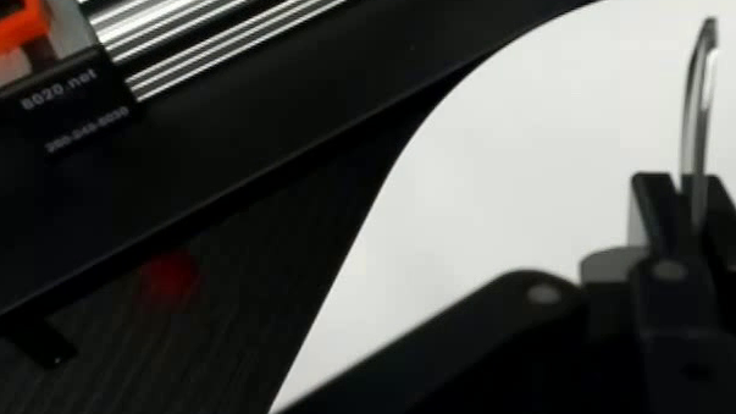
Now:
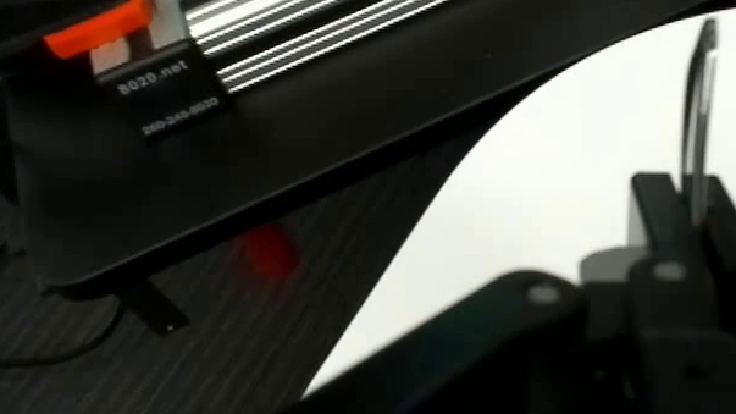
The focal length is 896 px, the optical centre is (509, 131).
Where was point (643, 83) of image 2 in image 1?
[568, 65]
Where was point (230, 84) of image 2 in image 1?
[139, 92]
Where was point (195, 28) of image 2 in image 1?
[103, 34]
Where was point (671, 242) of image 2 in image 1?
on the gripper
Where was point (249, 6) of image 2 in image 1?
[159, 8]
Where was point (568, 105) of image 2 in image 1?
[498, 91]
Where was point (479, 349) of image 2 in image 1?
on the gripper
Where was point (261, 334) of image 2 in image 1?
[117, 360]
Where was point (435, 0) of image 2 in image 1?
out of view
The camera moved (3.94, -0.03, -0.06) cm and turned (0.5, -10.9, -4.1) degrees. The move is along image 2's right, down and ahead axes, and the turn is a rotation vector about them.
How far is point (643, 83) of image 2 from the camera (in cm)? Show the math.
Match in image 1: (568, 65)
Lens distortion: small
Without the rotation = (568, 65) rotated by (-0.5, 10.9, 4.1) degrees = (748, 82)
Parallax in x = 748 - 643 = 105 px
Pixels from centre = 748 - 509 = 239 px
Depth = (focal length × move right - pixels from centre × move ahead) / parallax = (896 × 3.94 - 239 × (-0.06)) / 105 = (3530.24 - (-14.34)) / 105 = 3544.58 / 105 = 33.8 cm
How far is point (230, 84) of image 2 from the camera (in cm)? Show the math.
Match in image 1: (139, 92)
Lens distortion: small
Without the rotation = (139, 92) rotated by (-0.5, 10.9, 4.1) degrees = (329, 83)
Parallax in x = 329 - 230 = 99 px
Pixels from centre = 329 - 509 = -180 px
Depth = (focal length × move right - pixels from centre × move ahead) / parallax = (896 × 3.94 - (-180) × (-0.06)) / 99 = (3530.24 - 10.8) / 99 = 3519.44 / 99 = 35.5 cm
